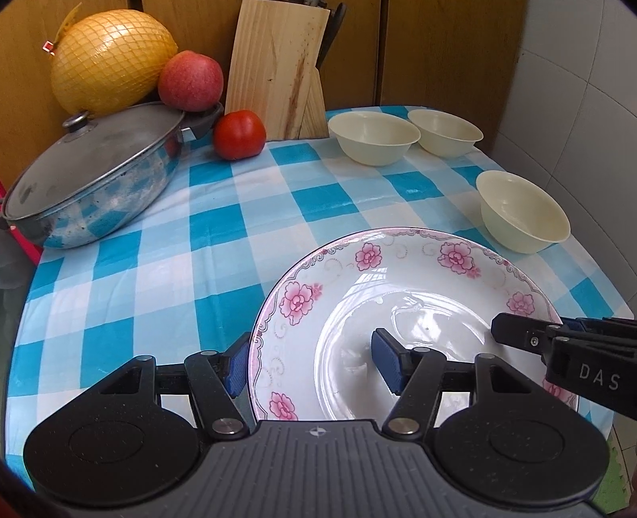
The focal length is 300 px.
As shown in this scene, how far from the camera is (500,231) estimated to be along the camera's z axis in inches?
9.67

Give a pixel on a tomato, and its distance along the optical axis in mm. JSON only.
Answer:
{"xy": [238, 135], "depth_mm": 333}

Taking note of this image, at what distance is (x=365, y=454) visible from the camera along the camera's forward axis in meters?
0.050

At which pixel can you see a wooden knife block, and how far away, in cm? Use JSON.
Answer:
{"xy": [273, 70], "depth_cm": 33.1}

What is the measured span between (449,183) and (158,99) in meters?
0.403

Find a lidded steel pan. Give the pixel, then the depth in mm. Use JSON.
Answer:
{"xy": [98, 175], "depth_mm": 207}

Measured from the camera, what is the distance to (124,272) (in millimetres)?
240

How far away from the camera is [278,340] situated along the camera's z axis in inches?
5.66

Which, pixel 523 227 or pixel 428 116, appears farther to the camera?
pixel 428 116

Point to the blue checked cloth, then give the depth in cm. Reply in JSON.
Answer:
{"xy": [222, 223], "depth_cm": 28.3}

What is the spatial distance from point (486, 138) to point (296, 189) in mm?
602

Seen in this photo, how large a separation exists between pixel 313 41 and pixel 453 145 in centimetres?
23.0

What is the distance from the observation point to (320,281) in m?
0.169

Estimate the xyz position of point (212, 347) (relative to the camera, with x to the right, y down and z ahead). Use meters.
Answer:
(-0.075, 0.062, 0.195)

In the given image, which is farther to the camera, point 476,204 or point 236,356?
point 476,204

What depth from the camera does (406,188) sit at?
32.8cm

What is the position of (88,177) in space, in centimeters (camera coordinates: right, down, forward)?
(-20.8, -7.7, 20.5)

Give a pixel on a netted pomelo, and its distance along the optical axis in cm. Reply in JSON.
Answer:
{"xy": [110, 59], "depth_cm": 20.5}

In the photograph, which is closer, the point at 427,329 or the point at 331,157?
the point at 427,329

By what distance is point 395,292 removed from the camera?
0.184 metres

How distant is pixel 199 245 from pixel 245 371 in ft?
0.574

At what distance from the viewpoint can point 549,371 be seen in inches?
4.17

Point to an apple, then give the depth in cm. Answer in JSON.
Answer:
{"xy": [190, 81], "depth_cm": 26.7}
